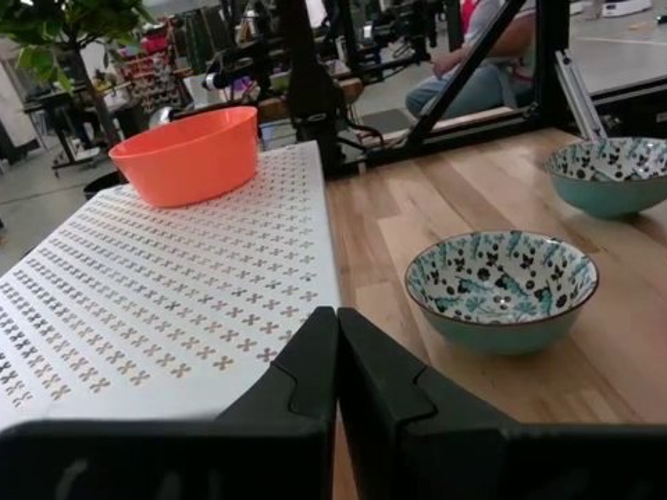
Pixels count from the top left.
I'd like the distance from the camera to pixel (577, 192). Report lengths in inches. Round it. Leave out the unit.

17

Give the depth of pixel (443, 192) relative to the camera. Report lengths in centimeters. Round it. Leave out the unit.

61

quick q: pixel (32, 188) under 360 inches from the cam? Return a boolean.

True

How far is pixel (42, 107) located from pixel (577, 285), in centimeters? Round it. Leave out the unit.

552

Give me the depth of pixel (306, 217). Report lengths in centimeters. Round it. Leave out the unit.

26

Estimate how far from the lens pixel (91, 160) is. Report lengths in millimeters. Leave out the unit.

5093

